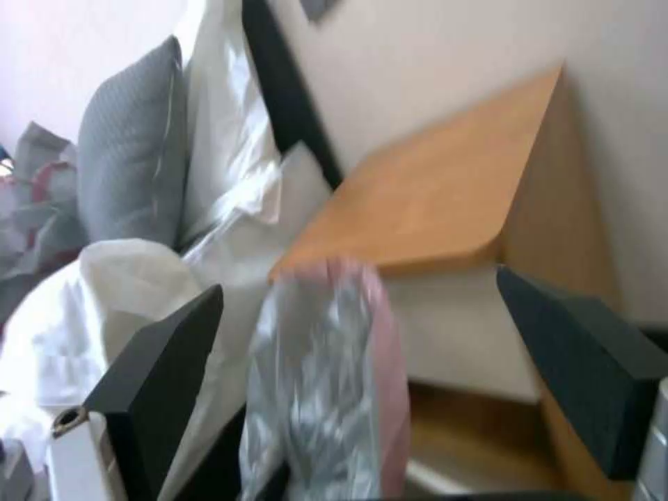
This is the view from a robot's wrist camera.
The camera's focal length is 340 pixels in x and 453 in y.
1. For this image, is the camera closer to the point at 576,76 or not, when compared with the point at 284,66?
Yes.
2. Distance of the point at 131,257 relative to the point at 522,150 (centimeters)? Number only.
47.2
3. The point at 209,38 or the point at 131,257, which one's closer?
point at 131,257
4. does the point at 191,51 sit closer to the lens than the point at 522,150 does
No.
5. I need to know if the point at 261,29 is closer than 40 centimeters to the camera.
No.
